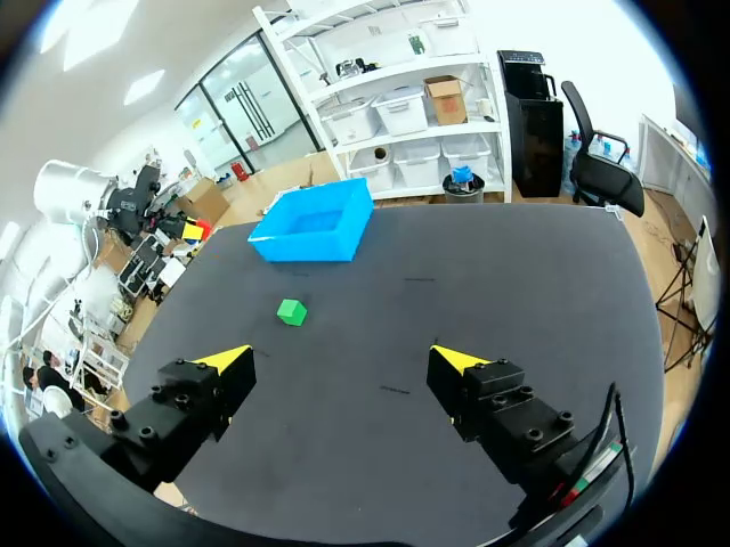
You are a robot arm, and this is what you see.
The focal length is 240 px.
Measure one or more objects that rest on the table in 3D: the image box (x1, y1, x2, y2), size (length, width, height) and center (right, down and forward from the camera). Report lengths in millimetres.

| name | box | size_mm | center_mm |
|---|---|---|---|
| green cube | [277, 299, 307, 326] | [35, 35, 27] | [-109, 65, 360] |

